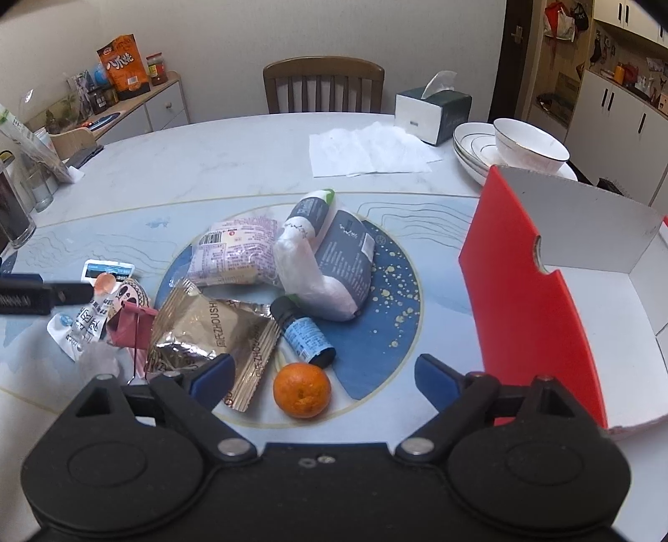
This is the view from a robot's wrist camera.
### Please work out how wide the small orange at (302, 388) is.
A: 13 millimetres
B: 37 millimetres
C: 22 millimetres
B: 37 millimetres

### From this vantage point, how far off is the small orange at (302, 388)?
A: 183 millimetres
B: 389 millimetres
C: 825 millimetres
A: 183 millimetres

### What distance separates the snack packet at (196, 328) from the camera?
A: 112 millimetres
B: 645 millimetres
C: 201 millimetres
D: 360 millimetres
C: 201 millimetres

### In the actual world, the snack packet at (196, 328) is how far from the bowl at (522, 153)?
A: 665 millimetres
B: 231 millimetres
C: 392 millimetres
C: 392 millimetres

